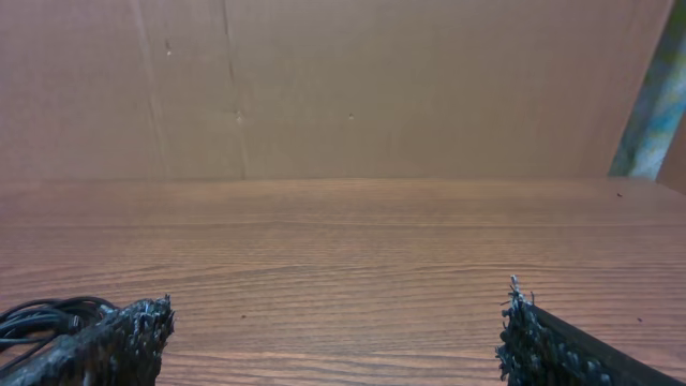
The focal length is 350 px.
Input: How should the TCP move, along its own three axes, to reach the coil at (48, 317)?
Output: It's 264 mm left, 162 mm down and 162 mm forward in the gripper's frame.
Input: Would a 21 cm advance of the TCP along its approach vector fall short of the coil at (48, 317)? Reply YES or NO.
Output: NO
